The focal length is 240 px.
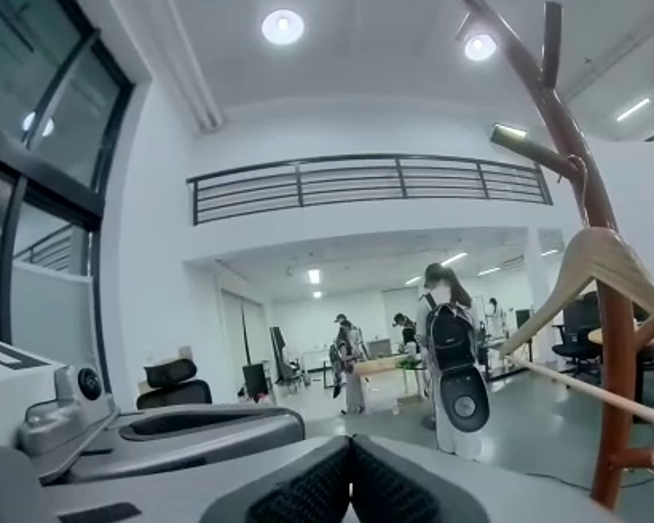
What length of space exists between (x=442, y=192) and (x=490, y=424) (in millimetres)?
3523

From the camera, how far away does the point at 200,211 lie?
354.5cm

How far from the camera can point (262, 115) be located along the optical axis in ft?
13.424

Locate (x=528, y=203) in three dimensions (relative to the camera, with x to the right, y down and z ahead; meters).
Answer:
(3.642, -1.257, 3.644)

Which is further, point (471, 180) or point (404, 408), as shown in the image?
point (471, 180)

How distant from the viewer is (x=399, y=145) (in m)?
4.020

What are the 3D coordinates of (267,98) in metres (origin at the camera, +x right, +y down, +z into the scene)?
(-1.063, -2.890, 3.986)

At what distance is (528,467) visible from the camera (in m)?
0.999

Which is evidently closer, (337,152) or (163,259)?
(163,259)

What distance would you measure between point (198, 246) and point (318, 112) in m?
3.021

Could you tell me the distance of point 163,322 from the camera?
2.482 metres

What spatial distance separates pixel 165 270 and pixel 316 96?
147.65 inches

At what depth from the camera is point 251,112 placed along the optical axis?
410.4 cm

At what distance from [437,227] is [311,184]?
2018 mm

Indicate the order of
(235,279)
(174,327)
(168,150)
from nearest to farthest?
(174,327)
(168,150)
(235,279)

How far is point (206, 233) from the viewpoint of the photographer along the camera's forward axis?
340.3 centimetres

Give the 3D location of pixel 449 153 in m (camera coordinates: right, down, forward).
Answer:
(2.154, -2.050, 4.052)

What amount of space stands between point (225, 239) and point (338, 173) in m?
1.972

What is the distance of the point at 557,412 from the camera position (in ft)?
5.135

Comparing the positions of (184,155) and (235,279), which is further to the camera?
(235,279)

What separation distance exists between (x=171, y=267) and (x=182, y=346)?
3.381 ft

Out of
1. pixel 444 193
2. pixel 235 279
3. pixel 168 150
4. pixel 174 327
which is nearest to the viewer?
pixel 174 327

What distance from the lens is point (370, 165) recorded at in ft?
12.641
